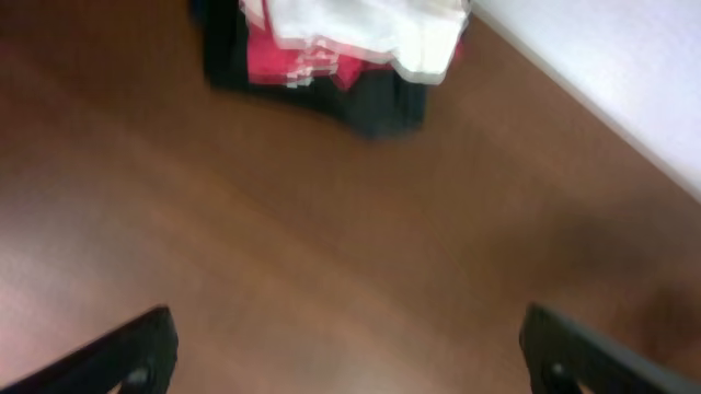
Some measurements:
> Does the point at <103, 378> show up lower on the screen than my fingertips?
Yep.
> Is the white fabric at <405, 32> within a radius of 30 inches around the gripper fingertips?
Yep.
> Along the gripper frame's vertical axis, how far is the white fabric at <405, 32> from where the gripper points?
2.6 inches up.
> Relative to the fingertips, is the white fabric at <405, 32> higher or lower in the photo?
Higher.
